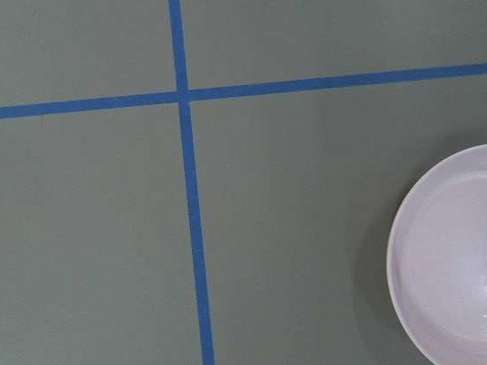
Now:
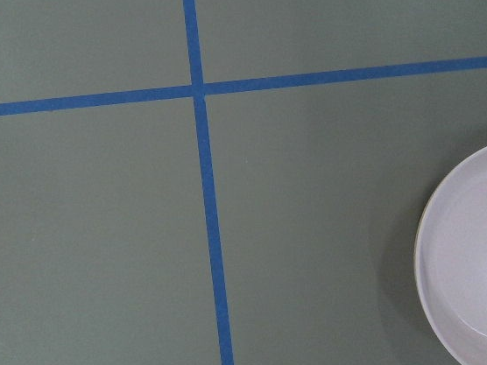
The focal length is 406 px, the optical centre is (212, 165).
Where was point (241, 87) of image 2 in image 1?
[224, 94]
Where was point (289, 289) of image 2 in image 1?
[268, 287]
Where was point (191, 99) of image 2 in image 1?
[176, 105]
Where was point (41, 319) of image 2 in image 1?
[31, 314]
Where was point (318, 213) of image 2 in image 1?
[297, 215]
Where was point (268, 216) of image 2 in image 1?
[249, 218]
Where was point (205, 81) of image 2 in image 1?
[190, 88]
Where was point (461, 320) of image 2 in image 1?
[432, 319]
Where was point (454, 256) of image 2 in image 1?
[426, 257]
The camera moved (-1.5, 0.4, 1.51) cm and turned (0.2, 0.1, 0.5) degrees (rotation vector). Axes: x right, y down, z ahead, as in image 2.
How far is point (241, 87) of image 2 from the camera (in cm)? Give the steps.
Match in image 1: (224, 94)
Lens distortion: small
With the camera's turn undone = (224, 94) rotated by (-0.2, -0.1, -0.5) degrees = (223, 95)
Parallax in x = 223 - 241 = -18 px
Pixels from centre = 223 - 212 = 11 px
Depth = (focal length * move right - pixels from centre * move ahead) / parallax = (406 * (-1.5) - 11 * 1.51) / (-18) = (-609 - 16.61) / (-18) = -625.61 / (-18) = 34.8 cm
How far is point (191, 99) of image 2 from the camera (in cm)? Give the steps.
Match in image 1: (176, 105)
Lens distortion: small
With the camera's turn undone = (176, 105) rotated by (-0.2, -0.1, -0.5) degrees = (175, 107)
Parallax in x = 175 - 191 = -16 px
Pixels from centre = 175 - 212 = -37 px
Depth = (focal length * move right - pixels from centre * move ahead) / parallax = (406 * (-1.5) - (-37) * 1.51) / (-16) = (-609 - (-55.87)) / (-16) = -553.13 / (-16) = 34.6 cm
